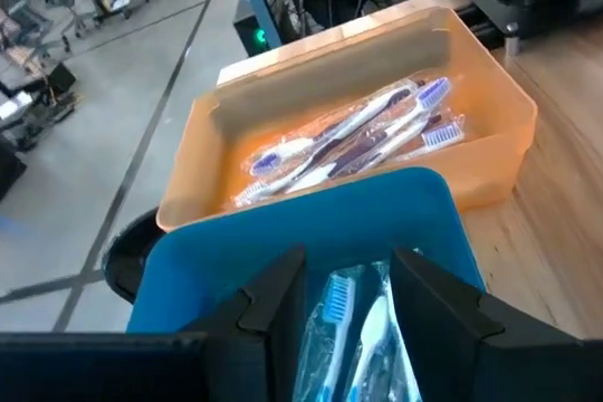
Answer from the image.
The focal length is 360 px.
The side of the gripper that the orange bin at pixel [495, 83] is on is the right.
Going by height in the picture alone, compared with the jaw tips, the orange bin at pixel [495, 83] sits higher.
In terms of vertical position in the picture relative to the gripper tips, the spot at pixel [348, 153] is further up.
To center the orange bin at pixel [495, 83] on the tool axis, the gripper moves 10.9 cm to the right and 4.9 cm up.
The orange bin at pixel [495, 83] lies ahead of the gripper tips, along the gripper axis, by 15.9 cm.
